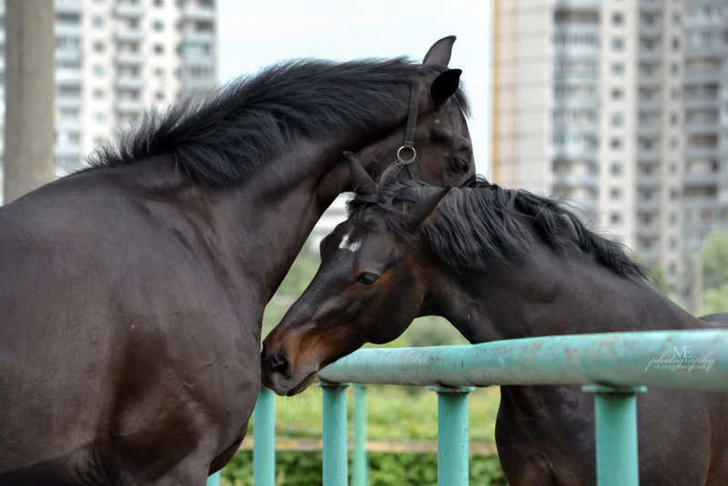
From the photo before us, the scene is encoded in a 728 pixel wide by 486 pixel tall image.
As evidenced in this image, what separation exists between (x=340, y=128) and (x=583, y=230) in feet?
3.58

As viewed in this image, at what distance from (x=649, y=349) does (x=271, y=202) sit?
12.5 ft

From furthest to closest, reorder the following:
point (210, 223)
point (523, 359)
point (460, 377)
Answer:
point (210, 223) > point (460, 377) > point (523, 359)

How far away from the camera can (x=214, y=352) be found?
6590mm

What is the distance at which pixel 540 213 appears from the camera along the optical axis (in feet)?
25.8

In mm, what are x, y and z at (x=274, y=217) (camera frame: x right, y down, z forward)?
(-353, -99, 7594)

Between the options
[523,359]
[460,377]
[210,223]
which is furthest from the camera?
[210,223]

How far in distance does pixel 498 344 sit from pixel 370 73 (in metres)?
3.07

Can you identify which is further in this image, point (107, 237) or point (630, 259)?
point (630, 259)

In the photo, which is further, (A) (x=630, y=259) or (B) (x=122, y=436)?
(A) (x=630, y=259)

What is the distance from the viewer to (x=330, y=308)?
291 inches

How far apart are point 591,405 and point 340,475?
140cm

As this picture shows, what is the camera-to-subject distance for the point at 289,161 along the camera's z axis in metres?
7.75

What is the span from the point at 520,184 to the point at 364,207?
2.75 m

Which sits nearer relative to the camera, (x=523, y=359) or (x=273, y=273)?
(x=523, y=359)

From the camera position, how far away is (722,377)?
3.75 m

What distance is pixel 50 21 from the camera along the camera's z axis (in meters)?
11.7

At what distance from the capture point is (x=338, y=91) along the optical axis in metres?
8.11

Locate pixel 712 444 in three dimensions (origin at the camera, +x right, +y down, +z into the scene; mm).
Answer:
(1293, 749, 7156)

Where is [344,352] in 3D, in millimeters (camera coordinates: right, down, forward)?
(-78, 435, 7645)

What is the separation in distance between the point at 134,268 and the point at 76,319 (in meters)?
0.41

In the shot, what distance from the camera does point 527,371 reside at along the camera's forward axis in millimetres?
4848

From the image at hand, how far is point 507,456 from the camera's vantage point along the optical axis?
7.40 m
